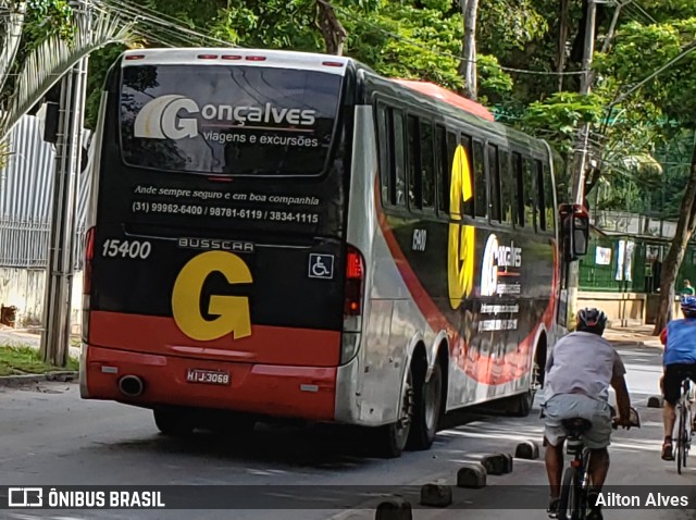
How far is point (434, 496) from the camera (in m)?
10.469
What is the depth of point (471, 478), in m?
11.516
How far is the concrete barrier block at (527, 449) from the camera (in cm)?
1400.0
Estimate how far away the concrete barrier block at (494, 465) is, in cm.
1260.2
